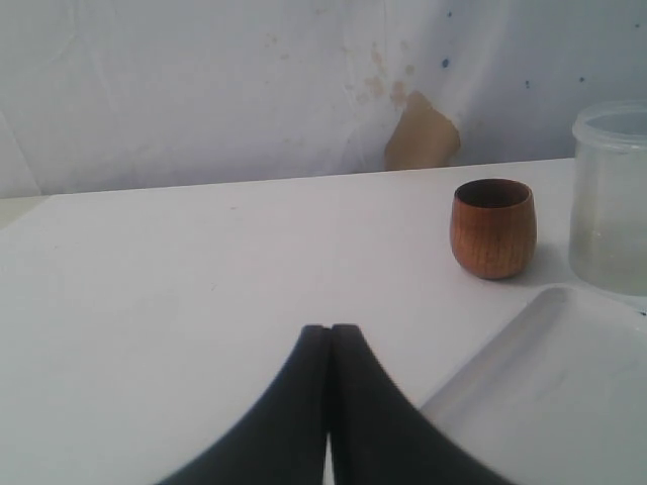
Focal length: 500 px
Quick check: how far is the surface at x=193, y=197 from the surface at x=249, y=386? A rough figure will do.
41 centimetres
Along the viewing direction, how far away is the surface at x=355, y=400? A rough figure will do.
8 centimetres
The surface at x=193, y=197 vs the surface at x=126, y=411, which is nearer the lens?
The surface at x=126, y=411
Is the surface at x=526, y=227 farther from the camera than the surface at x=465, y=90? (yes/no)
No
